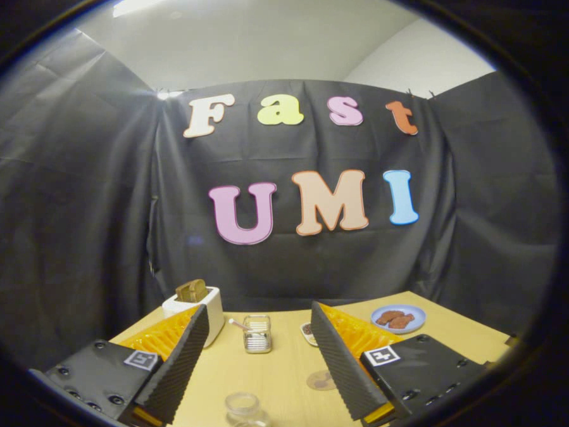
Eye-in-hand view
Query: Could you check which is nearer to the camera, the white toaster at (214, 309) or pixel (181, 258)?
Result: That's the white toaster at (214, 309).
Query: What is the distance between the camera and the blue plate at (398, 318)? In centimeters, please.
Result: Somewhere near 52.2cm.
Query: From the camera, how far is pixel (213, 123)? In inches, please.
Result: 35.2in, roughly.
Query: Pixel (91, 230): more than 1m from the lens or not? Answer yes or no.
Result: No
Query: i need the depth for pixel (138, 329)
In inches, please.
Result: 16.8in, roughly.
